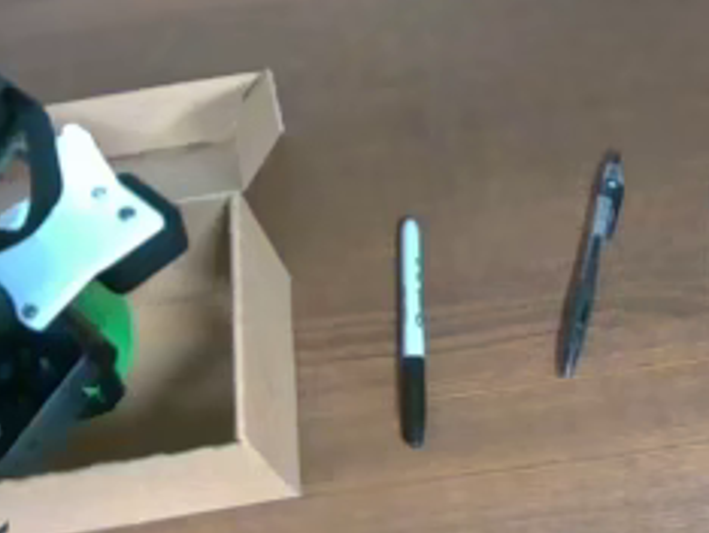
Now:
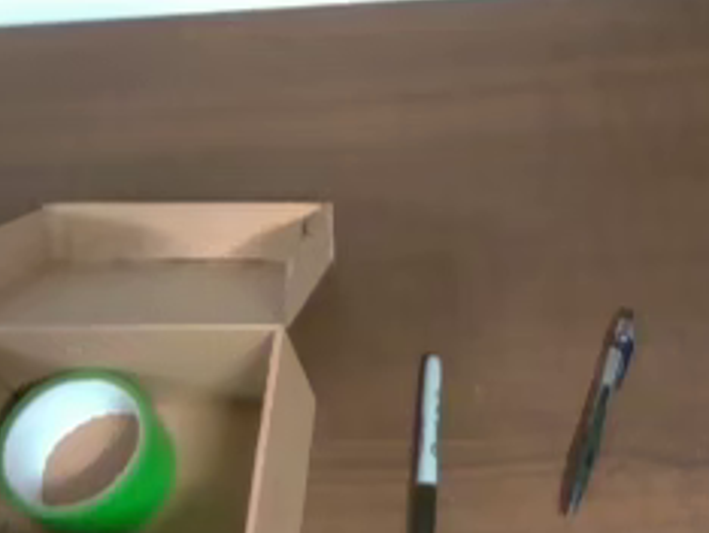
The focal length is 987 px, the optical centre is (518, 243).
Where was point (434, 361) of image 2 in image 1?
[412, 226]
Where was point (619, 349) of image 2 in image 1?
[608, 196]
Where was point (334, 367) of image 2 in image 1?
[307, 243]
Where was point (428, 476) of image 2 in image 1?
[415, 348]
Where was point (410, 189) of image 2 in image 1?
[370, 40]
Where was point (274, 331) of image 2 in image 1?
[230, 198]
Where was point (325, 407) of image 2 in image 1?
[302, 286]
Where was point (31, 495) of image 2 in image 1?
out of view
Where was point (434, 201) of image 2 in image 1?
[397, 51]
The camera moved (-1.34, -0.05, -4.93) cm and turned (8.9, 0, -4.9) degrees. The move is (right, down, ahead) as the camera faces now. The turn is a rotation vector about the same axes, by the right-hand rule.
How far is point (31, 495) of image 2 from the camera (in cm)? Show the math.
Match in image 1: out of view, so can't triangulate
Depth by eye ≈ 57.1 cm
